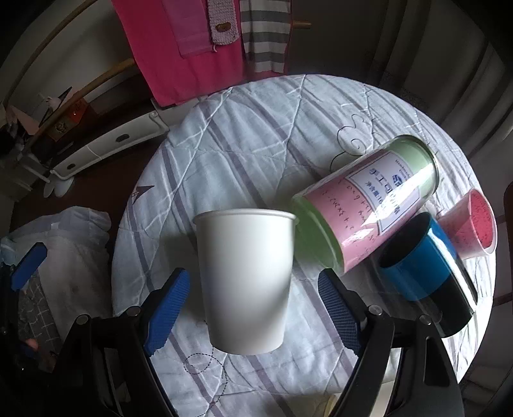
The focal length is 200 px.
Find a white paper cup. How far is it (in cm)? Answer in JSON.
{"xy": [244, 246], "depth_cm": 10.5}
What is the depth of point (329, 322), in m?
0.14
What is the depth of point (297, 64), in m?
0.85
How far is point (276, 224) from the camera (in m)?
0.11
